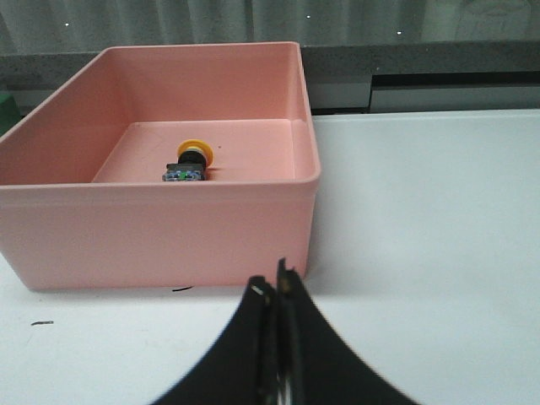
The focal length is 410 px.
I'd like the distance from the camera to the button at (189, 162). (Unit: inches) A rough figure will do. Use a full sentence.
The depth at the button at (189, 162) is 17 inches.

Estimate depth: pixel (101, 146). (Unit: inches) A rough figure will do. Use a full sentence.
The z-distance from the camera to pixel (101, 146) is 19 inches.

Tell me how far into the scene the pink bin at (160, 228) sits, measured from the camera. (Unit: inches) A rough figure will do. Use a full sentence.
The estimated depth of the pink bin at (160, 228) from the camera is 11 inches.

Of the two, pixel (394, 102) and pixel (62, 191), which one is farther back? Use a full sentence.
Depth comparison of pixel (394, 102) and pixel (62, 191): the farther is pixel (394, 102).

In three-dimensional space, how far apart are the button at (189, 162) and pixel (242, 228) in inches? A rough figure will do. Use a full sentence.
The straight-line distance between the button at (189, 162) and pixel (242, 228) is 6 inches.

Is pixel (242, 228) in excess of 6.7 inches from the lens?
Yes

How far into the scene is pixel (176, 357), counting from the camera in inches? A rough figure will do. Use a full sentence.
Pixel (176, 357) appears at a camera distance of 11 inches.

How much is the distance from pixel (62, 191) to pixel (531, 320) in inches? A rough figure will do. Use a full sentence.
From pixel (62, 191) to pixel (531, 320) it is 13 inches.

